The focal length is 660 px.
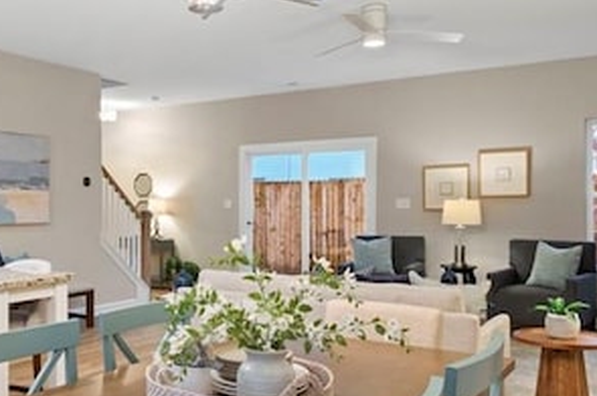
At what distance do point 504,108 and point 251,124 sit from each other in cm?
324

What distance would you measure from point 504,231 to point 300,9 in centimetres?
385

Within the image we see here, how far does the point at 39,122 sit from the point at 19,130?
278mm

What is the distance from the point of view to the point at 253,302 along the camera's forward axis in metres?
1.58

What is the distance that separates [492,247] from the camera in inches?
306

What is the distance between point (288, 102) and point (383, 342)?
6.58m

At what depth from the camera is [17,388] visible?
4.13 m

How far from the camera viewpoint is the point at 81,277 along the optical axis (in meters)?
6.83

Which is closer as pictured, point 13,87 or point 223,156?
point 13,87

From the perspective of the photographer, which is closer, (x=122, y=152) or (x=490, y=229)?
(x=490, y=229)

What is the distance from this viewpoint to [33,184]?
20.4 feet

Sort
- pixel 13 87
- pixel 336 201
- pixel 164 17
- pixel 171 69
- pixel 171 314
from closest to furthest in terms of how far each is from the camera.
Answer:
pixel 171 314 → pixel 164 17 → pixel 13 87 → pixel 171 69 → pixel 336 201

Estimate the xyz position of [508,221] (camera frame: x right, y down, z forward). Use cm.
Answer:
(220, 25, 770)

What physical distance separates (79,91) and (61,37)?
4.42 feet

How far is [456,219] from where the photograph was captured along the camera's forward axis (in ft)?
24.2

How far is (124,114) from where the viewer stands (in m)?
10.2

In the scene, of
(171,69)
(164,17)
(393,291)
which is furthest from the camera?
(171,69)

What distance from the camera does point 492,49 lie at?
22.3 ft

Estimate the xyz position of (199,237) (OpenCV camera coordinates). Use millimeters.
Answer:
(-1474, 576, 9575)

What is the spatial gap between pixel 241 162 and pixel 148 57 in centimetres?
302

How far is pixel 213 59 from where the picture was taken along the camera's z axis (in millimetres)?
6732

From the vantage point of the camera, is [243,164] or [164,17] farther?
[243,164]

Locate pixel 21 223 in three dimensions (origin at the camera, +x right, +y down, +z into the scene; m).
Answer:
(-2.69, 0.24, 6.06)
